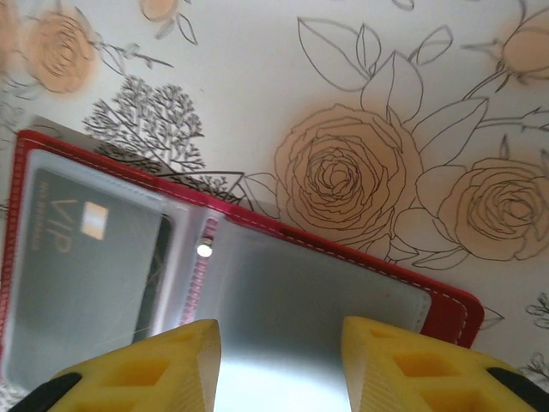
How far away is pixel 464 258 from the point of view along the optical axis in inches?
3.45

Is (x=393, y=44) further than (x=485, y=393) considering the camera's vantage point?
Yes

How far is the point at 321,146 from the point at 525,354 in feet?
0.251

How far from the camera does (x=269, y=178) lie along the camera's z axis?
10.0 centimetres

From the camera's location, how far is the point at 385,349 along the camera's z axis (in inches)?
2.79

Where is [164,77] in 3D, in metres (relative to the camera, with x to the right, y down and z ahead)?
(-0.036, -0.040, 0.105)

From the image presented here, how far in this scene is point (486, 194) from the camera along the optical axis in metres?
0.084

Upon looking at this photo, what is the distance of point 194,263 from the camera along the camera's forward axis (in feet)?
0.339

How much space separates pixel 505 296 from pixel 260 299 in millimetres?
66

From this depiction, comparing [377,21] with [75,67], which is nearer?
[377,21]

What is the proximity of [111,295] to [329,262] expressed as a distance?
7.2cm

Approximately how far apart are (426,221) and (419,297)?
0.021 m

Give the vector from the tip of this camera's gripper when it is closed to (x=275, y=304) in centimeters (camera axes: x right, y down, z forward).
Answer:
(-0.2, -0.6, 0.6)

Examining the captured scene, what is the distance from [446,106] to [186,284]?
0.294 feet

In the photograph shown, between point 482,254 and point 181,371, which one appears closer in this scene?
point 181,371

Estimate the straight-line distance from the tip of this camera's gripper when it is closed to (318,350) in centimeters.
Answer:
1.5

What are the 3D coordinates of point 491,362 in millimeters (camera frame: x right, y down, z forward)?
(42, 31, 65)

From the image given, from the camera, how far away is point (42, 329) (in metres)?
0.119

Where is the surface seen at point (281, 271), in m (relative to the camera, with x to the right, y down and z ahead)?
(0.001, 0.019, 0.098)

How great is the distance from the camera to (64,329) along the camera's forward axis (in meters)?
0.117

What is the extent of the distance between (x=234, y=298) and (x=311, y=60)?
73 millimetres

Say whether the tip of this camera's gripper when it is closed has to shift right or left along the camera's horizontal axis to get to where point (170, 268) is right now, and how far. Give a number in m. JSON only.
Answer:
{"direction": "left", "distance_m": 0.034}

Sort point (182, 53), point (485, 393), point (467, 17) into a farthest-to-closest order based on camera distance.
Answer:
point (182, 53) → point (467, 17) → point (485, 393)

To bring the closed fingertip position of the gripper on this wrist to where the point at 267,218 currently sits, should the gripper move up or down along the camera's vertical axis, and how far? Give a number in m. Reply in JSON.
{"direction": "up", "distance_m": 0.032}

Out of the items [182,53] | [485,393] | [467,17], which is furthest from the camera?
[182,53]

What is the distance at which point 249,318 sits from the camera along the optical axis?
102 mm

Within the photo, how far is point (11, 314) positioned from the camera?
121 mm
